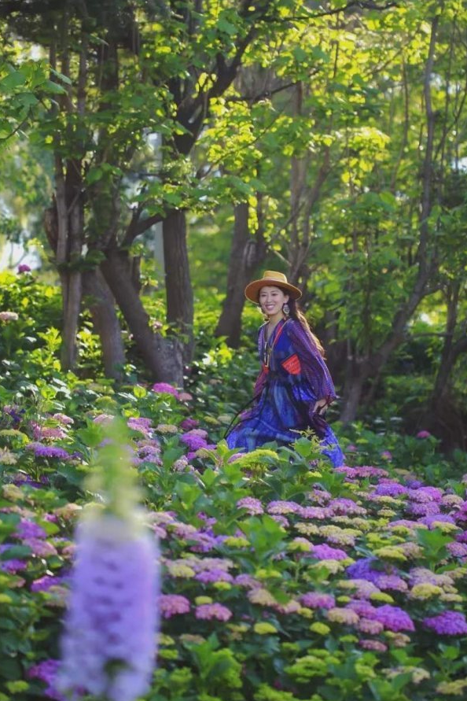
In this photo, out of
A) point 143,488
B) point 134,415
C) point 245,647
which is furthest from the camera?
point 134,415

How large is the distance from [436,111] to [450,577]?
321 inches

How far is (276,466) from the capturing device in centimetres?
707

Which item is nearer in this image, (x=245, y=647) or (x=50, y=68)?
(x=245, y=647)

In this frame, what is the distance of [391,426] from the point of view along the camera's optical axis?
11.9 meters

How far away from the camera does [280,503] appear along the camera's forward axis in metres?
5.66

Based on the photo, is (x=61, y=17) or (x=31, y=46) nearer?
(x=61, y=17)

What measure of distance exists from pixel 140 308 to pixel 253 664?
22.7ft

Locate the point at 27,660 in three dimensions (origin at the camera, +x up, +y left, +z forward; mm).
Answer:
(-1114, 743, 4325)

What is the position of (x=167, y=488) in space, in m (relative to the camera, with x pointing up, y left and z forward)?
(-0.68, 0.32, 5.86)

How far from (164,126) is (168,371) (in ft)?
8.51

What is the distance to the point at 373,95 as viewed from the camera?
1082cm

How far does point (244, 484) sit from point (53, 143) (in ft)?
14.5

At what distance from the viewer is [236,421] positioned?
8877mm

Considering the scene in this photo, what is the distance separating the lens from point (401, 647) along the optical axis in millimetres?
4888

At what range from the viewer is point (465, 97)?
38.2 feet

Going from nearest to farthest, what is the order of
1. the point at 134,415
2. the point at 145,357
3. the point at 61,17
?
the point at 134,415
the point at 61,17
the point at 145,357

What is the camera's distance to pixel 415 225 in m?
12.5

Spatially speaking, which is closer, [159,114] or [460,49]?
[159,114]

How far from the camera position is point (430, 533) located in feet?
17.9

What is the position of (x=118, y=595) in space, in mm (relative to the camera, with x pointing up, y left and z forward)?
(-571, 269, 2797)

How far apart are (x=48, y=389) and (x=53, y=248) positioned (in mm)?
3555

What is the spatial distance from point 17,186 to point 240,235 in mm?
5408
